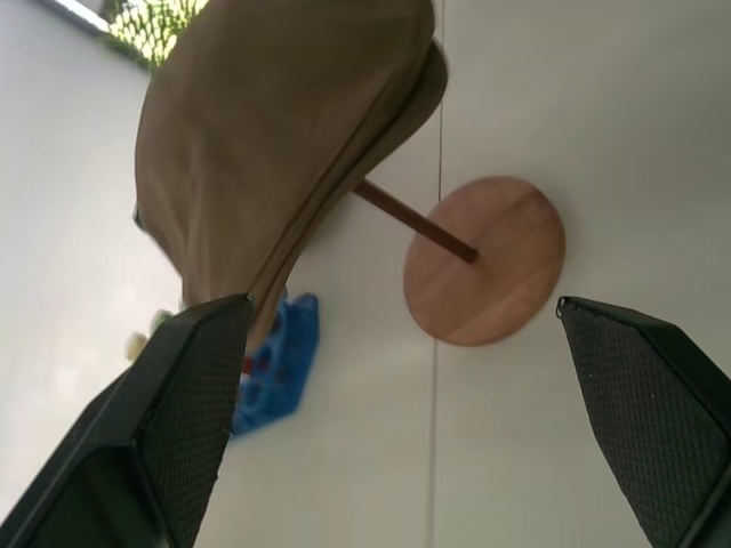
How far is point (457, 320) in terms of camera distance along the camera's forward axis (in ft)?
1.168

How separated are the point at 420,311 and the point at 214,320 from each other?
0.317 metres

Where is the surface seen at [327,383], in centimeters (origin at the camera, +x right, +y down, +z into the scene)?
(-4.0, 11.2, 46.6)

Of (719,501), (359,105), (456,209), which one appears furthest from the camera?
(456,209)

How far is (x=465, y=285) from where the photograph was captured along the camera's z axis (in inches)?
14.27

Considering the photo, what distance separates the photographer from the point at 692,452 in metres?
0.064

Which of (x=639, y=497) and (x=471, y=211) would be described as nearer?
(x=639, y=497)

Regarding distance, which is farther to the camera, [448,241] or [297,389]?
[297,389]

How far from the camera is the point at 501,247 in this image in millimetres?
350

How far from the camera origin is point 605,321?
0.085 m

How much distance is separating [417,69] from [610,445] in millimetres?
148

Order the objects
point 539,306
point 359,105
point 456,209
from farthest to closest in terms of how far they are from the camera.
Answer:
point 456,209 > point 539,306 > point 359,105

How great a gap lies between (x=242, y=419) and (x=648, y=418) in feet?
1.635

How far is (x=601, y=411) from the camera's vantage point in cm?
8.8

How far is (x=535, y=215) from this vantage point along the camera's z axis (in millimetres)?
336

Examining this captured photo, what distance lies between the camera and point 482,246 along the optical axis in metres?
0.364

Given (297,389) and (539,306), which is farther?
(297,389)

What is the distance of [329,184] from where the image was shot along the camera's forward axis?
0.186 meters

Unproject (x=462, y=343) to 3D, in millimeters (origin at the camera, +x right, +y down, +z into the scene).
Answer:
(74, 52, 345)

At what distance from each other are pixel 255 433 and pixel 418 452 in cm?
25.2

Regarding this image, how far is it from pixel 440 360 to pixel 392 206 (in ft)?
0.480

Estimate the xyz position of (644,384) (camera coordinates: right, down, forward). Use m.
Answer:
(0.046, 0.018, 0.074)

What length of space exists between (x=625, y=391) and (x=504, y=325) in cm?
25.1
